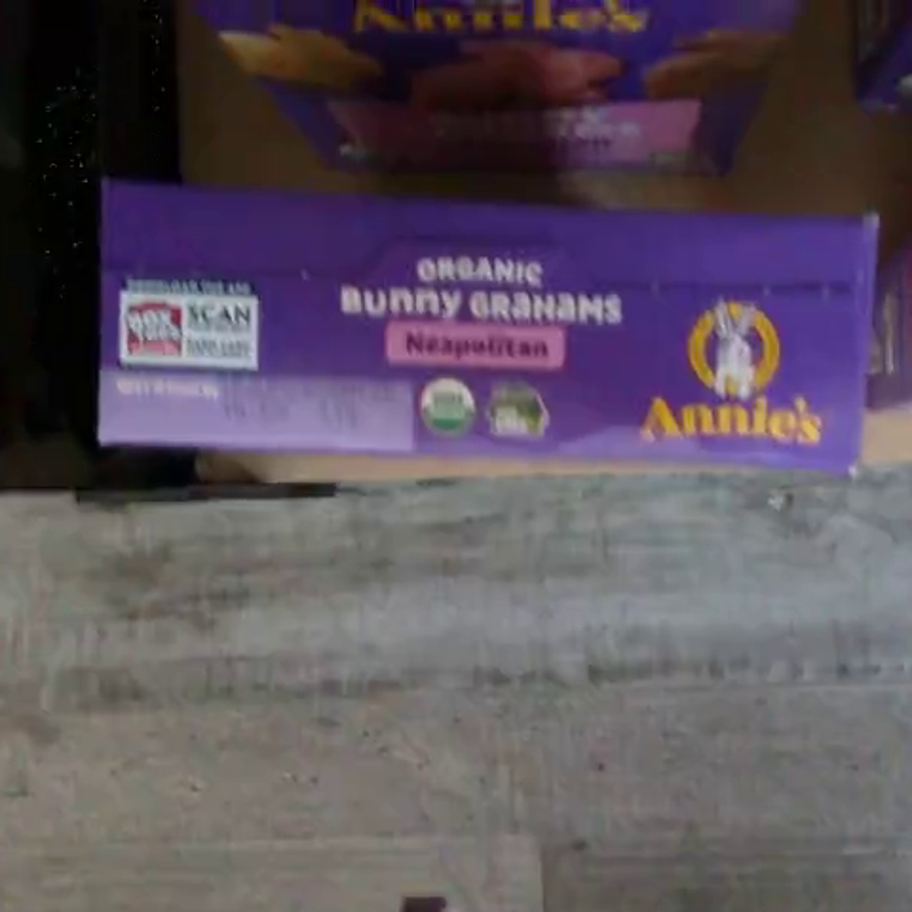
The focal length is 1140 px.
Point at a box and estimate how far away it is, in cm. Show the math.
Position in the image: (396, 84)
Edges: (266, 85), (762, 85)
Size in pixels = 762 - 266 = 496 px
True size ≈ 13.1 cm
Depth = focal length · true size / size in pixels = 1140 · 13.1 / 496 = 30.1 cm
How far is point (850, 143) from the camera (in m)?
0.394
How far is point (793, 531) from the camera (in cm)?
46.6
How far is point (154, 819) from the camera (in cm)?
48.4
